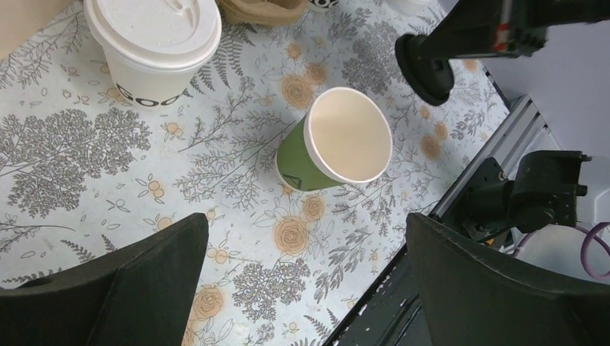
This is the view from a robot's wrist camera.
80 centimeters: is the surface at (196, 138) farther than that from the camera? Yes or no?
No
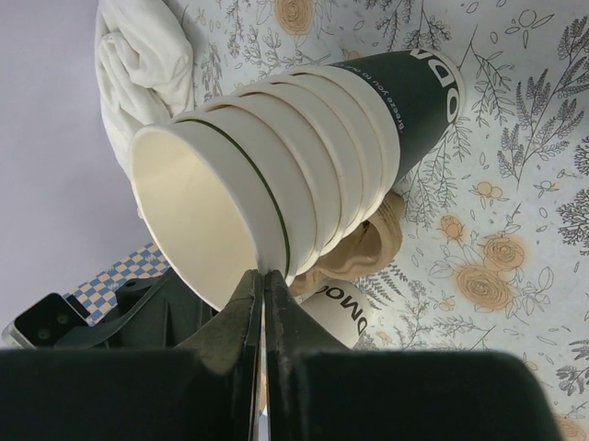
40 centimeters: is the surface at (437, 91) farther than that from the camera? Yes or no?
No
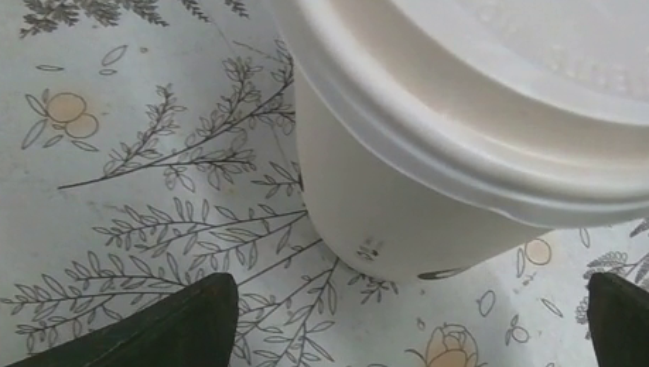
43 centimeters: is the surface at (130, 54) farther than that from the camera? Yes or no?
No
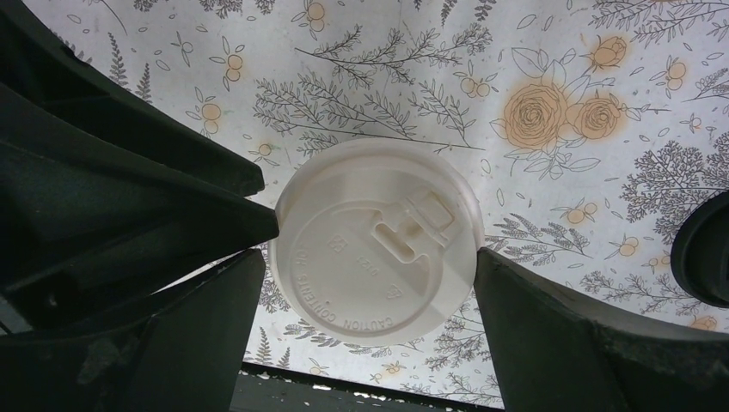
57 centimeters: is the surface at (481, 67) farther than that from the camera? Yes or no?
No
